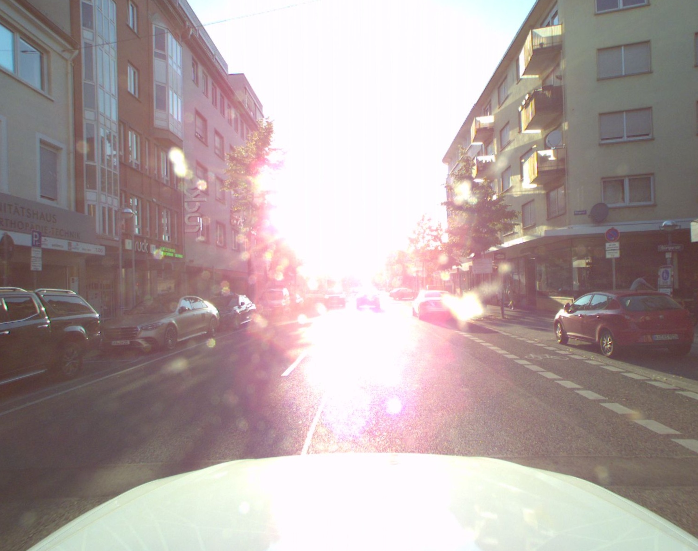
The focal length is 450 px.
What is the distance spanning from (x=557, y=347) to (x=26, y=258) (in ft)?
47.5

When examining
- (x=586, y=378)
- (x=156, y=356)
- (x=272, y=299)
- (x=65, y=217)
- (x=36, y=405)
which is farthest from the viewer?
(x=272, y=299)

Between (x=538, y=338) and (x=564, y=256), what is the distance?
37.2 ft

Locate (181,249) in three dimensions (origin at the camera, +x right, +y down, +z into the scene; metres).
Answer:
(-8.95, -1.38, 24.31)

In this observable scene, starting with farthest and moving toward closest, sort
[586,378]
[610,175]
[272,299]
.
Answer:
[272,299]
[610,175]
[586,378]

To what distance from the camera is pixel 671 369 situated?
802cm

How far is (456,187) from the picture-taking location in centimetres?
2405

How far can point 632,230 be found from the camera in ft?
63.0

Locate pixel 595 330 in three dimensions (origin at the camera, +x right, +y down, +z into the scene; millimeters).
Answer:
(5662, 1246, 10229)

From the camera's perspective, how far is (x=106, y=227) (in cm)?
1793

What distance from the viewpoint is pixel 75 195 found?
1560cm

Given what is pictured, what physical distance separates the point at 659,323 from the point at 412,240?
36.3 meters

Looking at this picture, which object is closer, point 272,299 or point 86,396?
point 86,396

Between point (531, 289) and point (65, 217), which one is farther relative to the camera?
point (531, 289)

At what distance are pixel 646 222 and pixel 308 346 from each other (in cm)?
1785

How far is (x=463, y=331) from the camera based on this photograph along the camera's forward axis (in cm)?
1511

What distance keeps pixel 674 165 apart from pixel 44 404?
24.6 m

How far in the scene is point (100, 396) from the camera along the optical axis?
6906 millimetres

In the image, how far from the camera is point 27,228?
11.8 meters

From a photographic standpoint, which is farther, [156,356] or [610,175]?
[610,175]

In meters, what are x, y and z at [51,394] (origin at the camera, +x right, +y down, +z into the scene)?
(-4.81, 1.90, 7.33)

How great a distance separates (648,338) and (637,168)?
49.7 ft

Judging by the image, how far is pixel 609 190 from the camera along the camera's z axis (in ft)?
70.1
